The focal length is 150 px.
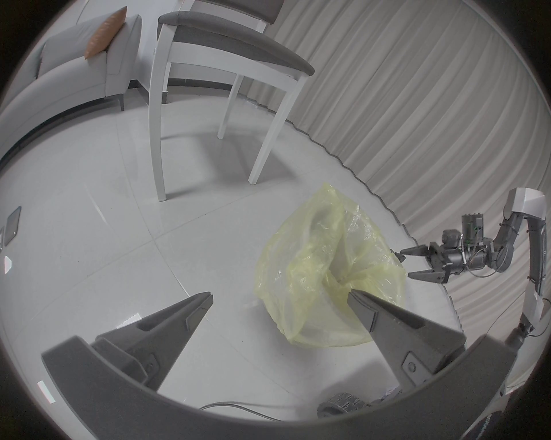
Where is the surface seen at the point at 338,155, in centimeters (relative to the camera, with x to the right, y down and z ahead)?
(62.7, -66.1, 133.8)

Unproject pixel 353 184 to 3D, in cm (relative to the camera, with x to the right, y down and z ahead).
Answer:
(66.2, -31.0, 114.6)

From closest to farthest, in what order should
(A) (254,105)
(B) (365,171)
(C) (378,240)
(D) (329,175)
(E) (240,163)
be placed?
(C) (378,240), (E) (240,163), (D) (329,175), (B) (365,171), (A) (254,105)

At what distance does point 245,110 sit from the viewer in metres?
1.180

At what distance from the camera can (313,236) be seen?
18.6cm

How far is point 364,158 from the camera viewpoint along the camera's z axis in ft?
3.891

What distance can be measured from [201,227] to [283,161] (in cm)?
62.2

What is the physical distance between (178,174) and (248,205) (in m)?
0.280

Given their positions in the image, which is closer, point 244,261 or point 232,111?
point 244,261

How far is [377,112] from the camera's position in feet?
3.047

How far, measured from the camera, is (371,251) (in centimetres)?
27.8

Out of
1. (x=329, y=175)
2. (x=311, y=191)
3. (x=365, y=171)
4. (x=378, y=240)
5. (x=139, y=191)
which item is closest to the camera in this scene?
(x=378, y=240)

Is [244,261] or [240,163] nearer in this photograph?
[244,261]

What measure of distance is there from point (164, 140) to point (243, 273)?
67.4cm

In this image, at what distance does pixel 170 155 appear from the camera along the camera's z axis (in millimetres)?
486

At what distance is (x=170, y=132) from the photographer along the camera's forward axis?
0.567 metres

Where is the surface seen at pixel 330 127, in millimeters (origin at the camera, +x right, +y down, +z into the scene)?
(536, -910, 1236)

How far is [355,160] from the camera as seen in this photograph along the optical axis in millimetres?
1243

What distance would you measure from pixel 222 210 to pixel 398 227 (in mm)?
1501

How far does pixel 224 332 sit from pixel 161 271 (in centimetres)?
19.6

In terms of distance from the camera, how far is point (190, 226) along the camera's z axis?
1.230ft

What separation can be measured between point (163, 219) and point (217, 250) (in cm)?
17.6

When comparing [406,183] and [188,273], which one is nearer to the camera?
[188,273]
